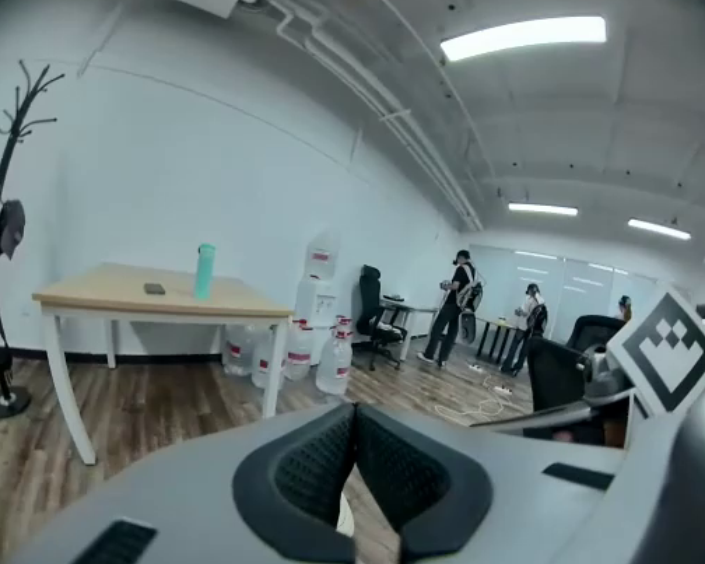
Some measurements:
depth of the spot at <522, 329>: 10.5 feet
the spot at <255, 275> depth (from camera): 6.5 feet
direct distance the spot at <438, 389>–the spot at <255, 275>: 7.8 feet
